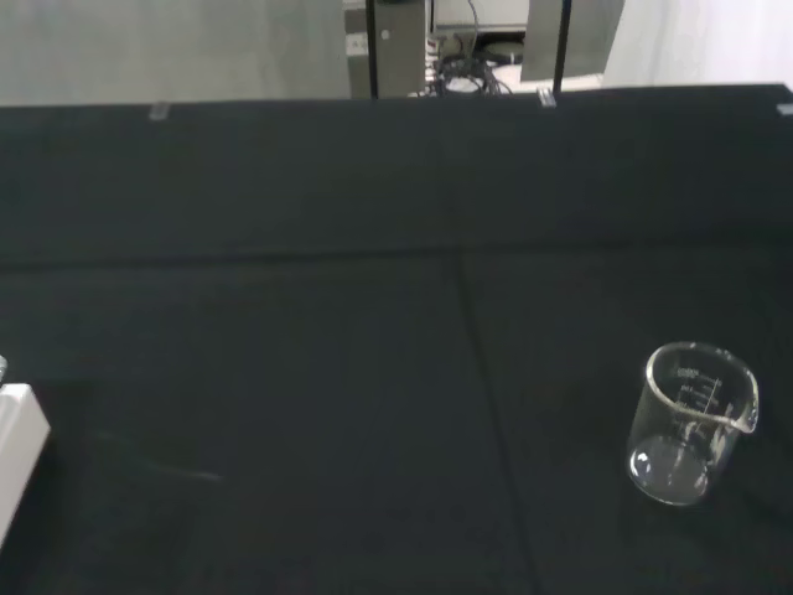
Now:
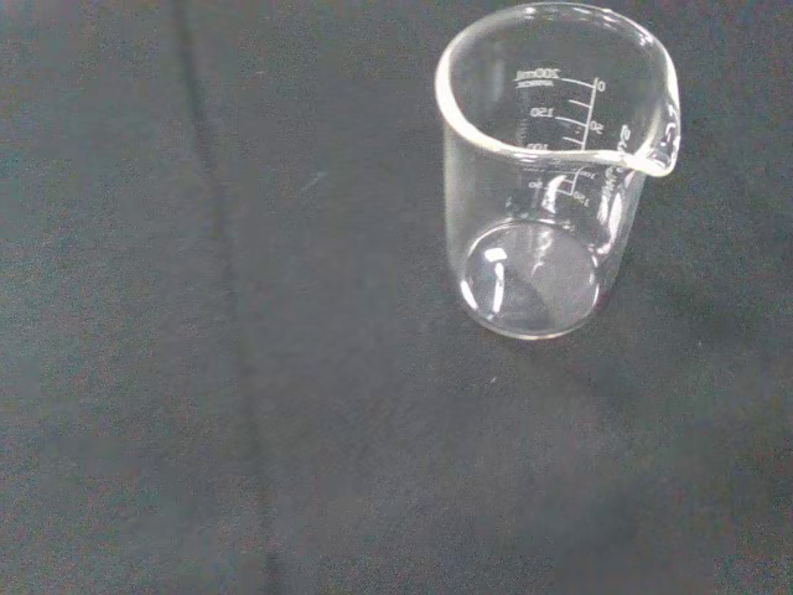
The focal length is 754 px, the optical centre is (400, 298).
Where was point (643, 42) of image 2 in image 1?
[744, 371]
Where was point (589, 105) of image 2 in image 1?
[712, 390]
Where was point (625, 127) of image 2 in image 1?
[729, 404]
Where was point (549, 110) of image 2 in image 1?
[690, 388]
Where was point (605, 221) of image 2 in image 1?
[714, 450]
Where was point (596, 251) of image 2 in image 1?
[707, 463]
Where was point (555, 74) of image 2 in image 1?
[697, 373]
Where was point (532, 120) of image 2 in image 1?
[681, 391]
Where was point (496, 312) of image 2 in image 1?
[649, 486]
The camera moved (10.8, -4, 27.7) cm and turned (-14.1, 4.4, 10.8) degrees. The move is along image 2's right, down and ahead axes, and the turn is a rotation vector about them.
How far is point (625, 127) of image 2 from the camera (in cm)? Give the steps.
Same point in image 1: (729, 404)
Lens distortion: small
Corrected for the turn = (729, 404) rotated by (14.1, -4.4, -10.8) degrees = (660, 161)
Parallax in x = 660 - 625 = 35 px
Pixels from centre = 660 - 400 = 260 px
Depth = (focal length * move right - pixels from centre * move ahead) / parallax = (754 * 10.8 - 260 * 27.7) / 35 = (8143.2 - 7202) / 35 = 941.2 / 35 = 26.9 cm
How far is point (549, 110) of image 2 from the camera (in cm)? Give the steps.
Same point in image 1: (690, 388)
Lens distortion: small
Corrected for the turn = (690, 388) rotated by (14.1, -4.4, -10.8) degrees = (622, 153)
Parallax in x = 622 - 549 = 73 px
Pixels from centre = 622 - 400 = 222 px
Depth = (focal length * move right - pixels from centre * move ahead) / parallax = (754 * 10.8 - 222 * 27.7) / 73 = (8143.2 - 6149.4) / 73 = 1993.8 / 73 = 27.3 cm
